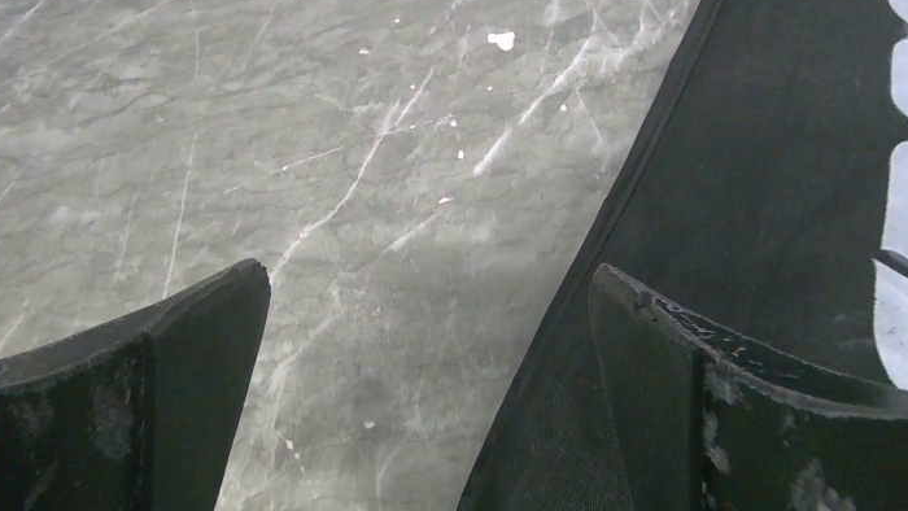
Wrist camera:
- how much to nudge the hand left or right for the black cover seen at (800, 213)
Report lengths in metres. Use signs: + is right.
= 0.11
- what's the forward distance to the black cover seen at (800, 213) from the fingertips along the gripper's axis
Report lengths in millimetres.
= 21
